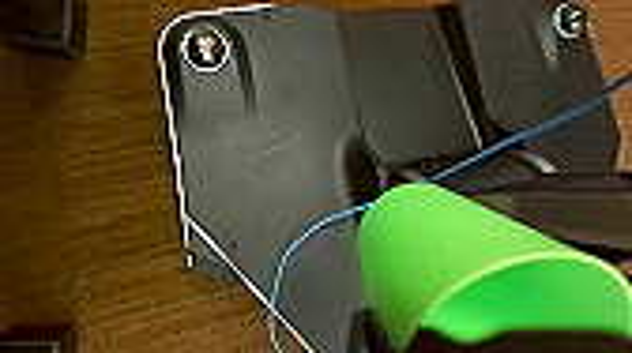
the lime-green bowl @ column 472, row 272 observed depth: 10 centimetres
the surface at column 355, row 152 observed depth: 43 centimetres
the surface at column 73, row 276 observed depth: 61 centimetres
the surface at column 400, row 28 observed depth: 52 centimetres
